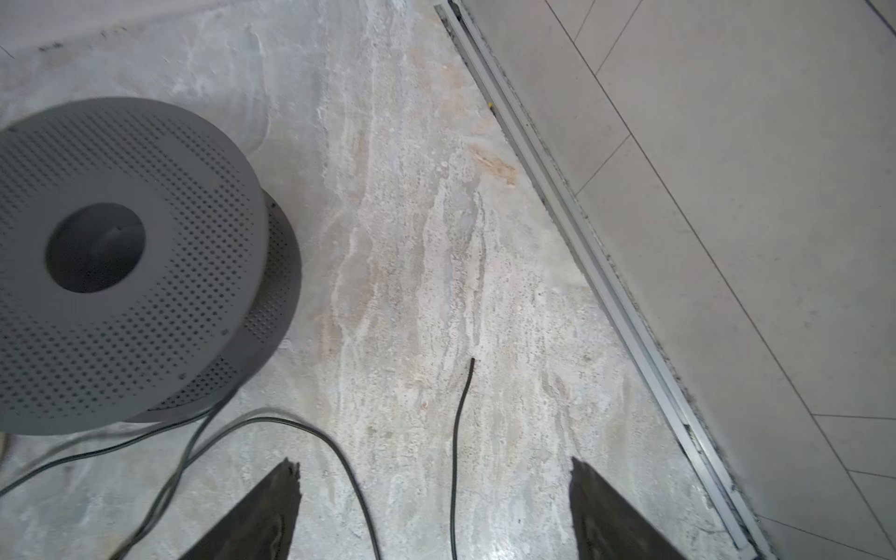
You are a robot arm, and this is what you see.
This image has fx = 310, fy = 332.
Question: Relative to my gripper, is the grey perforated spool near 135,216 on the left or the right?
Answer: left

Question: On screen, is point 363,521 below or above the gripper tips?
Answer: below

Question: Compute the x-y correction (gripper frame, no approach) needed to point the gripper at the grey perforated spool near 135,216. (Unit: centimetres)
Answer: left: 18.8 centimetres, up: 4.2 centimetres

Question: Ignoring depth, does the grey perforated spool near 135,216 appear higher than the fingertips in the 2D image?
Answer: yes

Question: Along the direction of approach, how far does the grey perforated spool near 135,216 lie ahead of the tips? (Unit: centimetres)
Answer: about 14.4 centimetres

